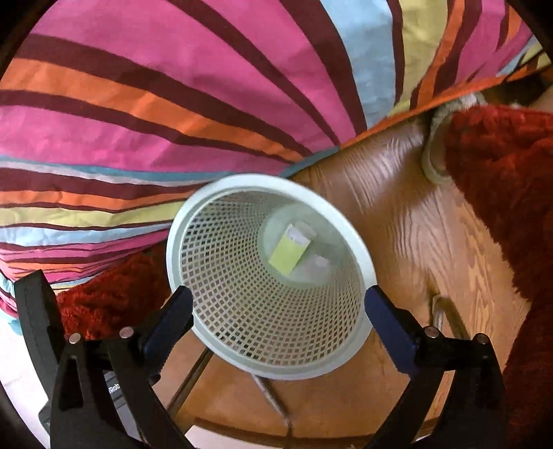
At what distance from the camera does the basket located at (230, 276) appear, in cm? 34.5
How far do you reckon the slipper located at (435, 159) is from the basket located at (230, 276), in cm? 40.1
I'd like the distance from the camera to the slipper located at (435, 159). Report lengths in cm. 26.9
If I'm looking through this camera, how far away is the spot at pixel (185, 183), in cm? 16.0
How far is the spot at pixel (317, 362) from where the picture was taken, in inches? 8.3
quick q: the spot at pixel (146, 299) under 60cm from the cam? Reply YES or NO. YES
